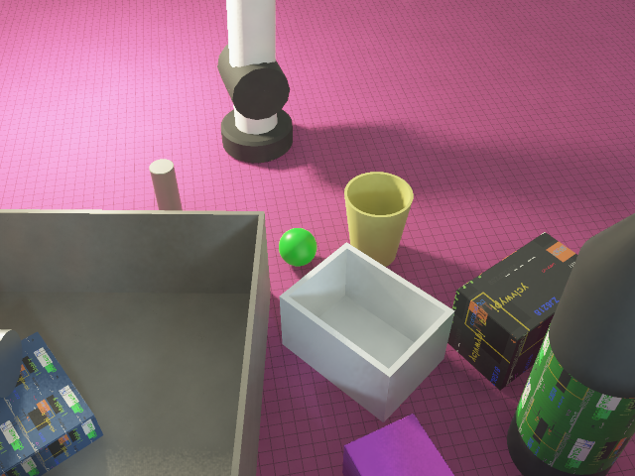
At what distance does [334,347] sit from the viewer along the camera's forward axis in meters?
0.61

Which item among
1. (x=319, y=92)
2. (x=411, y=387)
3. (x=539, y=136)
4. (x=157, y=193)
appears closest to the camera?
(x=411, y=387)

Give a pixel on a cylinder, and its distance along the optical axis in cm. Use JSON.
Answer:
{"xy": [165, 184], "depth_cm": 76.5}

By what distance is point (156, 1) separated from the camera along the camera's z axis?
1217 millimetres

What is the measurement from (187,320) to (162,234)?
0.10m

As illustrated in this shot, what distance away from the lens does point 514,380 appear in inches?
25.64

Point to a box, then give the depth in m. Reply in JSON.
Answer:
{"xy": [511, 309], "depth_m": 0.608}

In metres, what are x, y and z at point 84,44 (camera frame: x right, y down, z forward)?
(-0.385, -0.321, 1.109)

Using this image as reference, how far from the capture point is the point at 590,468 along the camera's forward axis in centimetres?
53.4

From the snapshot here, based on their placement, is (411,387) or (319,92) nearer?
(411,387)

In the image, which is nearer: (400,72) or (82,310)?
(82,310)

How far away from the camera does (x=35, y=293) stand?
0.72 m

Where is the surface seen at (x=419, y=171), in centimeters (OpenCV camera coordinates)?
(13.3, -8.8, 87.6)

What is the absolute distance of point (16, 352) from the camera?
0.60m

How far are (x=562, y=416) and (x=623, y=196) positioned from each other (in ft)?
1.43

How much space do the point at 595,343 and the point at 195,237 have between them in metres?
0.38

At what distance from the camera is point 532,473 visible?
570 mm

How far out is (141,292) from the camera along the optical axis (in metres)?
0.72

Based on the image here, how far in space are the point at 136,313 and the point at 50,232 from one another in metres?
0.12
